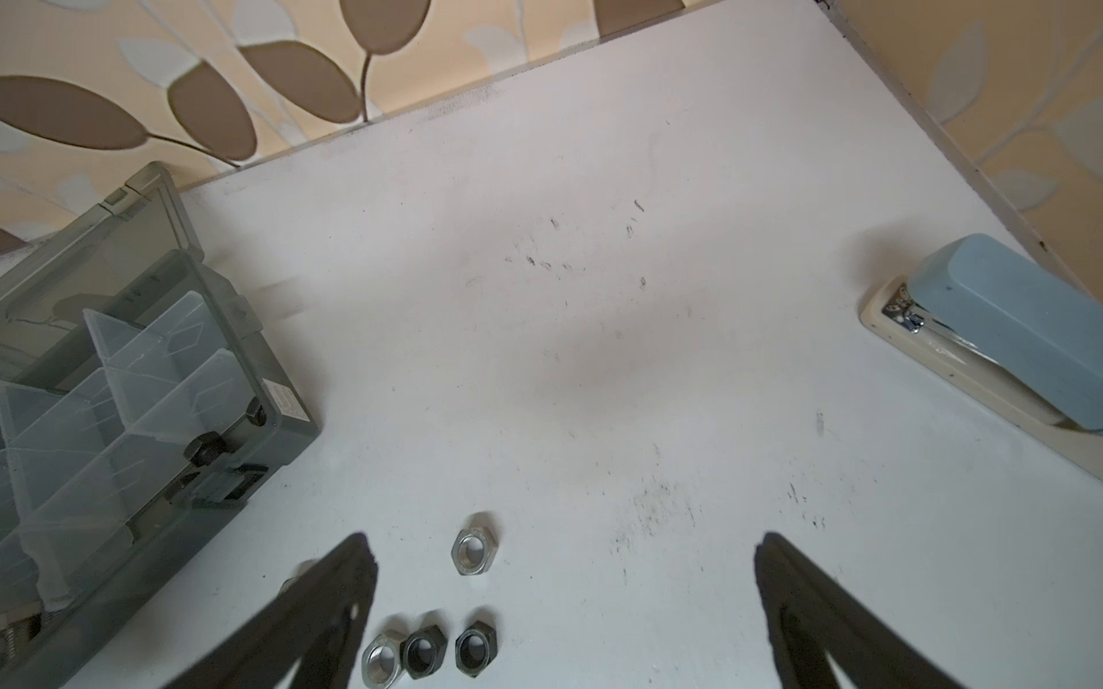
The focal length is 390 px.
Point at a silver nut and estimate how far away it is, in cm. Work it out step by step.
Location: (477, 546)
Edge pixels: (451, 550), (496, 550)
Apparent span = 496 − 451 = 45 px
Real span ≈ 2.7 cm
Distance = focal length × real span / apparent span = 390 × 2.7 / 45 = 23.4 cm
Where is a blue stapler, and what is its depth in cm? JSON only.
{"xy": [982, 317], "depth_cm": 19.3}
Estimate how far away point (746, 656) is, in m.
0.203
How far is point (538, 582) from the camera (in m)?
0.232
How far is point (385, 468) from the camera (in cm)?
27.4
